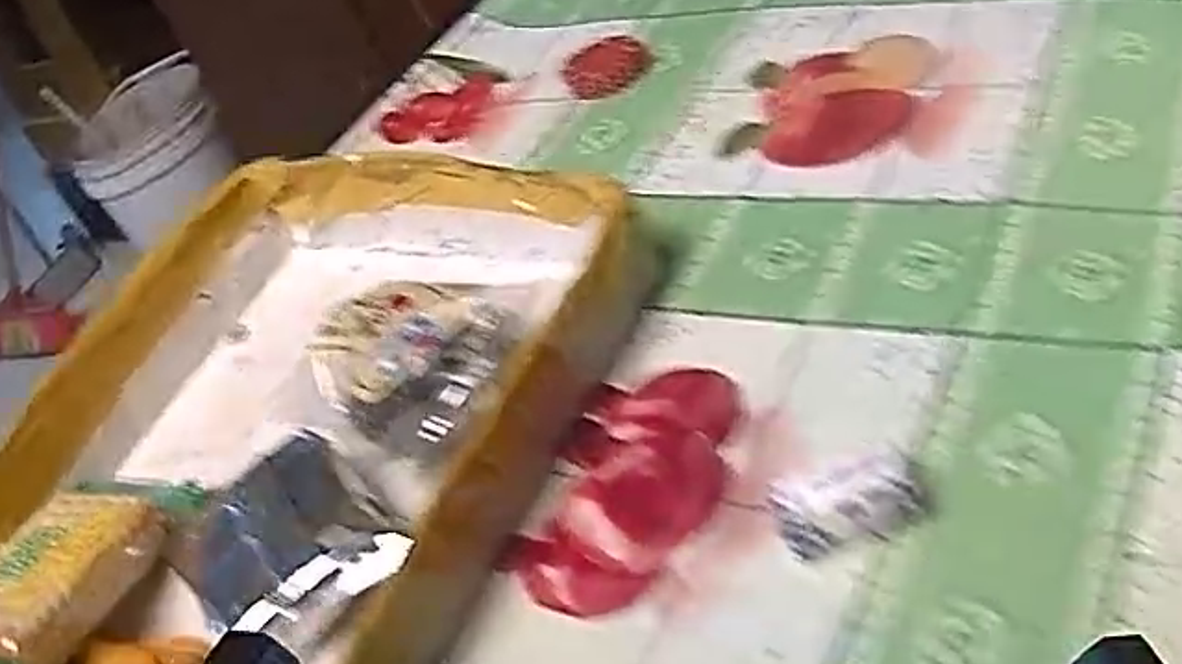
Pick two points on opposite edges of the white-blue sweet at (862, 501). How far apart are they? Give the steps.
Actual size ≈ 3.8 cm
Edge pixels: (777, 528), (921, 483)
Apparent size = √((921 − 777)² + (528 − 483)²) = 151 px
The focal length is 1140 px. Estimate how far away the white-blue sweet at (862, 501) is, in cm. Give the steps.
Distance = focal length × actual size / apparent size = 1140 × 3.8 / 151 = 28.7 cm
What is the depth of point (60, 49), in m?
1.959
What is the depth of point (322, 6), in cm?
152.9
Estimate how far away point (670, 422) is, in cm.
33.2
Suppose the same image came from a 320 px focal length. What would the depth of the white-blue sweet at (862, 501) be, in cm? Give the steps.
Distance = focal length × actual size / apparent size = 320 × 3.8 / 151 = 8.1 cm
